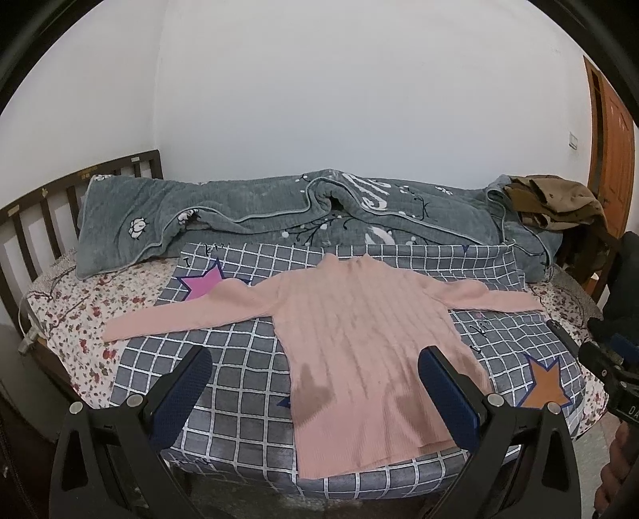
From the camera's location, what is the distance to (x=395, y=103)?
0.787m

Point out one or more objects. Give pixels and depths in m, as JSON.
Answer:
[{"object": "pink sweater", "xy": [359, 343], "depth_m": 0.407}, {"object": "white wall", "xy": [359, 100], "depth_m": 0.799}, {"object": "checked blanket", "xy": [224, 359], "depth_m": 0.368}]

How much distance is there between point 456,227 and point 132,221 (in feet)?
3.361

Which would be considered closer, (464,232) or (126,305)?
(126,305)

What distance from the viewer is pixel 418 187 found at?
0.849 meters

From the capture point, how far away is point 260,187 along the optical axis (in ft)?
2.477

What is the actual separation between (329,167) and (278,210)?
16.72 inches

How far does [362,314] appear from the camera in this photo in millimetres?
479

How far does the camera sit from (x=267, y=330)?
1.432ft

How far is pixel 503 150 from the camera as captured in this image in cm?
78.7

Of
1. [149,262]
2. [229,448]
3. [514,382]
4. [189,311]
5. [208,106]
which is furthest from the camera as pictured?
[208,106]

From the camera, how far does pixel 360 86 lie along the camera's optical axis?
2.511 ft

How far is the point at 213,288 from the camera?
49.2 cm

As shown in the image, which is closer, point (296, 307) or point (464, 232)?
point (296, 307)

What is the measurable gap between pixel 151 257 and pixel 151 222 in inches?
4.35

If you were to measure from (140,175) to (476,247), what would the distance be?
1369 millimetres

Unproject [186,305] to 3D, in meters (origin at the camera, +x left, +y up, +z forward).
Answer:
(0.274, -0.058, 0.468)

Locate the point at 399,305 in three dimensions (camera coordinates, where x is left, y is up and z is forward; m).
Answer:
(-0.181, -0.060, 0.512)
